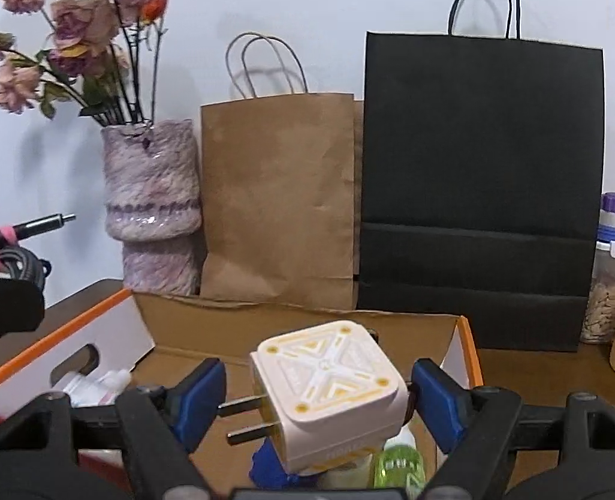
Quick one: depth of the surface at (306, 238)? [meters] Digits only.
Answer: 0.521
Estimate depth: the surface at (450, 51). [meters] Digits only.
Answer: 0.396
Range to the surface at (337, 363)? [meters] Digits only.
Answer: 0.131
What's the camera depth reading for the surface at (335, 378)? [meters] Digits only.
Answer: 0.126
Pick the nearer of the surface at (353, 386) and the surface at (189, 344).
Answer: surface at (353, 386)
What's the distance from my viewpoint to the surface at (395, 95)? [meters] Digits only.
Answer: 0.422
